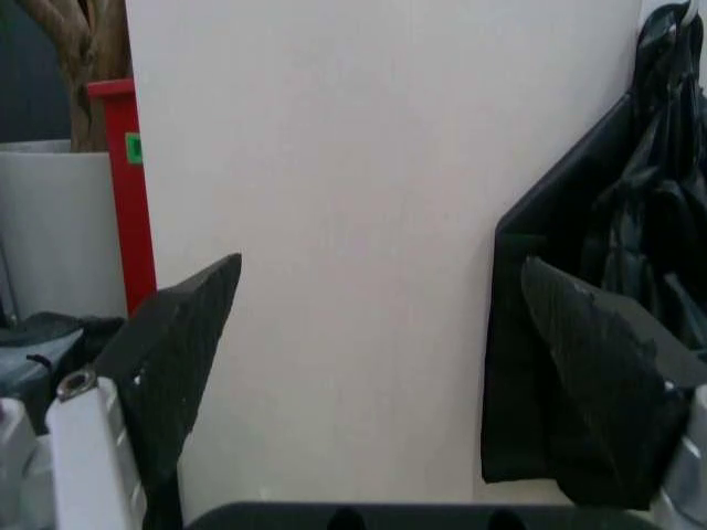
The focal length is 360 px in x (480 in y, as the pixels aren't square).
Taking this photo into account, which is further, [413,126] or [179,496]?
[179,496]

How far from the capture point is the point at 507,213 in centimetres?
42.3

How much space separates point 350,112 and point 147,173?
0.925ft

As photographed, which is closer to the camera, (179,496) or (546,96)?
(546,96)

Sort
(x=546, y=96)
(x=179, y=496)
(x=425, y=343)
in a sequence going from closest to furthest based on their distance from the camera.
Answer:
(x=546, y=96)
(x=425, y=343)
(x=179, y=496)

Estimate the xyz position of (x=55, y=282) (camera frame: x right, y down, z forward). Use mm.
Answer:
(-602, 23, 724)

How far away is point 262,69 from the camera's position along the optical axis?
1.418 feet

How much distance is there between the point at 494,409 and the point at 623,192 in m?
0.232

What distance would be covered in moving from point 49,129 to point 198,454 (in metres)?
0.841

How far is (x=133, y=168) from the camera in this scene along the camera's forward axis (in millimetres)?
630

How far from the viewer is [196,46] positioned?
17.17 inches

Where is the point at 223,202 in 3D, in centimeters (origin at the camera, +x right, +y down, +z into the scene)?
(-16.8, -6.4, 47.3)

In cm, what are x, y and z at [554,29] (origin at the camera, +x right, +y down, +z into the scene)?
(22.1, -19.4, 38.5)

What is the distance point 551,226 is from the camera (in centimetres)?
40.7

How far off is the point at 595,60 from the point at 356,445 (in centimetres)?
46.7

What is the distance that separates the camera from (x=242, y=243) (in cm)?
48.1

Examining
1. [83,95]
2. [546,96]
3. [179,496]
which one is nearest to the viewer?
[546,96]

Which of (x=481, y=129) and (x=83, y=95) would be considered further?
(x=83, y=95)

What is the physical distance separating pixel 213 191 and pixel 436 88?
297mm

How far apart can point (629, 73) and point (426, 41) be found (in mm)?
220

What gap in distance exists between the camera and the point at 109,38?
30.69 inches

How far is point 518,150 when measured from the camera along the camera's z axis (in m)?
0.414

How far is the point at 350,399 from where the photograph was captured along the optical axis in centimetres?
50.7
